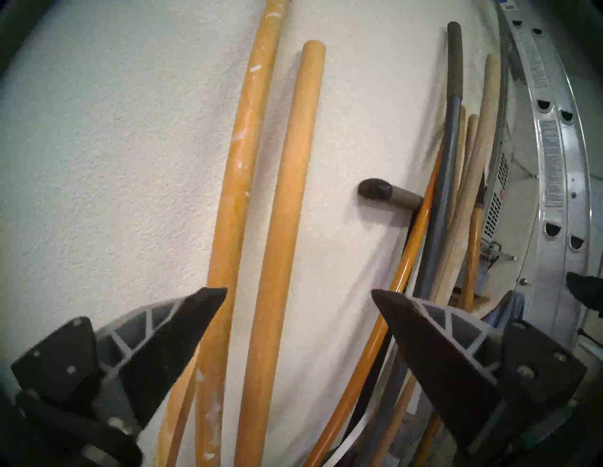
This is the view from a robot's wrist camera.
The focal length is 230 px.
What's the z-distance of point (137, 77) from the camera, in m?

0.178 metres

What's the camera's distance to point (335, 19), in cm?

28.0 centimetres

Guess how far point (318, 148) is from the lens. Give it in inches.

12.7 inches

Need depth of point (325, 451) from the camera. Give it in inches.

12.0 inches

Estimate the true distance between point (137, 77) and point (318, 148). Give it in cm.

23.0 centimetres

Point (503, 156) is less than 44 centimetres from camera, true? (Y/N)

N

